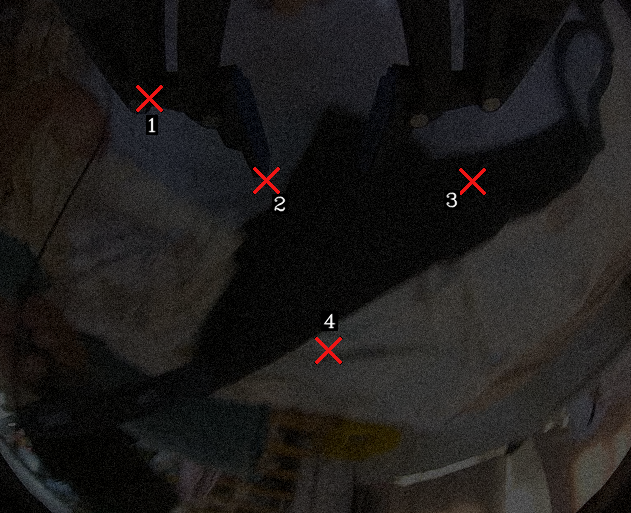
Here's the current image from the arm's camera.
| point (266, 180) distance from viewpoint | 223 mm |
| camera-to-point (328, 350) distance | 324 mm |
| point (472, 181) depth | 191 mm |
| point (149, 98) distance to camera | 58 mm |
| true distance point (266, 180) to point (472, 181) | 190 mm |
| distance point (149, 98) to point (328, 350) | 326 mm |
